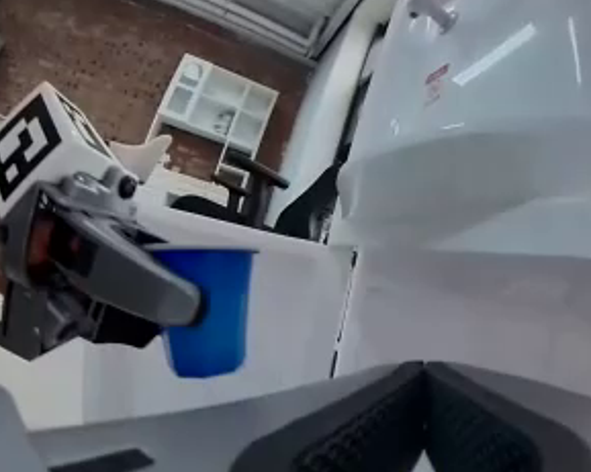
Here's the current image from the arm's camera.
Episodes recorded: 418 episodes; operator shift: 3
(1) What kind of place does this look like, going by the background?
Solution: An indoor room with a brick wall
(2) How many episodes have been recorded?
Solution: 418 episodes
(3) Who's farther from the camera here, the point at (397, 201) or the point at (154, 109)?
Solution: The point at (154, 109).
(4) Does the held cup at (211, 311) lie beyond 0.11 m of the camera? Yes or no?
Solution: Yes.
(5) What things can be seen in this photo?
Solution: A robot gripper holding a blue cup, a black and white marker, a white shelf unit, dark chairs, a brick wall and a large shiny white object.
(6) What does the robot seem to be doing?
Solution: Holding and moving a blue cup
